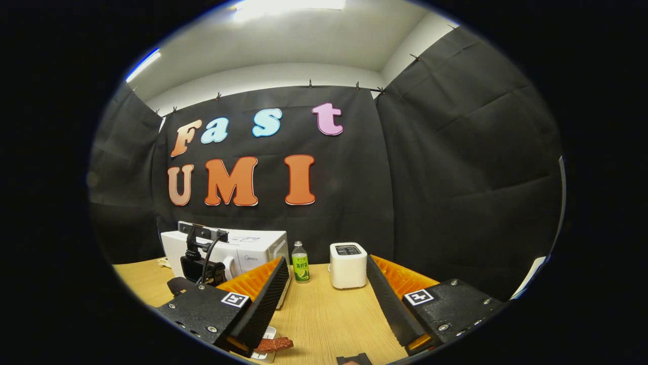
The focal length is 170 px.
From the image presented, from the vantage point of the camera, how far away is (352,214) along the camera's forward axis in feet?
2.83

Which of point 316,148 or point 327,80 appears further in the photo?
point 327,80

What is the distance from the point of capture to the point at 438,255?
1.774 ft

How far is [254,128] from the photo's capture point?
2.880 ft

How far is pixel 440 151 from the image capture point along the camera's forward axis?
0.59m

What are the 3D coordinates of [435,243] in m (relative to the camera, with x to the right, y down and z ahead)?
(0.515, 0.303, 0.577)

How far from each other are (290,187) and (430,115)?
87.2 cm

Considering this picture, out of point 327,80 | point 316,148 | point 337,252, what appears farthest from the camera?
point 327,80

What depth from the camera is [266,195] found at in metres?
0.83

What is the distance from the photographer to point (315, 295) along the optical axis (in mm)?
442

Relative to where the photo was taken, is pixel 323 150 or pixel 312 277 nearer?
pixel 312 277

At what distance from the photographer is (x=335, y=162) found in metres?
0.90

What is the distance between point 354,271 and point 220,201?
802 mm

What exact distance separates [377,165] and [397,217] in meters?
0.37

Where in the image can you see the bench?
[329,314]

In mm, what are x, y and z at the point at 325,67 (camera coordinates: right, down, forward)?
(7, -1905, 1671)

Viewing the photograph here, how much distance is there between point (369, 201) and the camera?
87.5 centimetres

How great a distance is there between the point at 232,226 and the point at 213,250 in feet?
1.65
